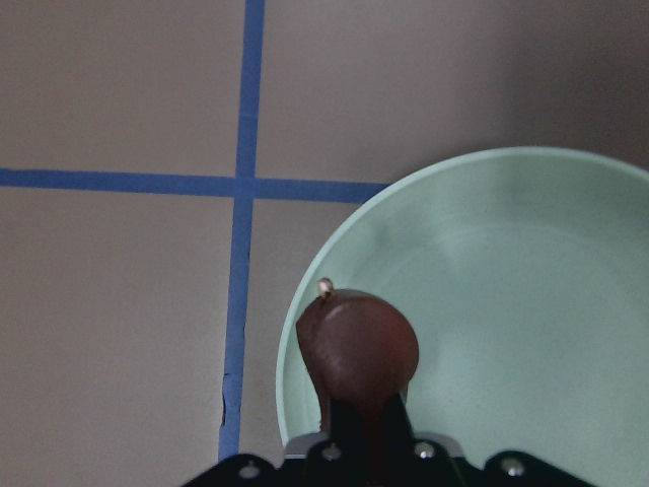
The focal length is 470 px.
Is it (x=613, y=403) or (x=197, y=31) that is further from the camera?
(x=197, y=31)

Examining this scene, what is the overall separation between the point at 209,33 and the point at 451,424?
0.22 metres

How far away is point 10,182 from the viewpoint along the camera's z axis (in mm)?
249

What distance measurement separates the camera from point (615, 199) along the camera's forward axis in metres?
0.19

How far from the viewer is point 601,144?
201mm

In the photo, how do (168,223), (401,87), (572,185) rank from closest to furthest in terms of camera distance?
(572,185) → (401,87) → (168,223)

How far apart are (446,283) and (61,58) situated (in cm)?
22.4

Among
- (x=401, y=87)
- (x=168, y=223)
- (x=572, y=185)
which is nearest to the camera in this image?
(x=572, y=185)

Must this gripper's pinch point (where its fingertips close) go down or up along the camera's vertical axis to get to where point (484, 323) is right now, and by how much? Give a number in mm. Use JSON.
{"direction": "up", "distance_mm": 23}

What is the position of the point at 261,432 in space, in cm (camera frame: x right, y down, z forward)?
(-3.2, 9.2, 23.0)

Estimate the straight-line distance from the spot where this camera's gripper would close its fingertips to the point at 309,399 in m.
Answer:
0.06

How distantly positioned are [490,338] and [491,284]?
0.94 inches

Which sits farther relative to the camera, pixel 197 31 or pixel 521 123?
pixel 197 31

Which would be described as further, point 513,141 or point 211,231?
point 211,231

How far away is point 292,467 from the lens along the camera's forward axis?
0.372ft

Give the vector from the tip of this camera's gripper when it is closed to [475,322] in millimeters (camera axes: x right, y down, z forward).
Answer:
(53, -23, 49)

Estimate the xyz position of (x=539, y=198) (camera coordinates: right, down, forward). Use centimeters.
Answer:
(8.9, -2.0, 19.8)

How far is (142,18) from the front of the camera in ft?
0.77

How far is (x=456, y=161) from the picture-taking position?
184 millimetres

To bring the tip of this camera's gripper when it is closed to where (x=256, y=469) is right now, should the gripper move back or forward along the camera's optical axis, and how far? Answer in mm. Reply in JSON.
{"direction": "back", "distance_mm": 55}

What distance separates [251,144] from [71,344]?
142mm

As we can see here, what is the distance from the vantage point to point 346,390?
14.5cm

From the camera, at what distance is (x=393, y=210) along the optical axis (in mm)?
198

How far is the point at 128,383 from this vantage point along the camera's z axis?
9.49 inches

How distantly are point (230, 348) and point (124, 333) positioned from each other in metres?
0.06

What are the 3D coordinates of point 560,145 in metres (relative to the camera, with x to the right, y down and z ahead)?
(0.101, -0.043, 0.203)

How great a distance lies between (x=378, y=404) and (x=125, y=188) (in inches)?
6.66
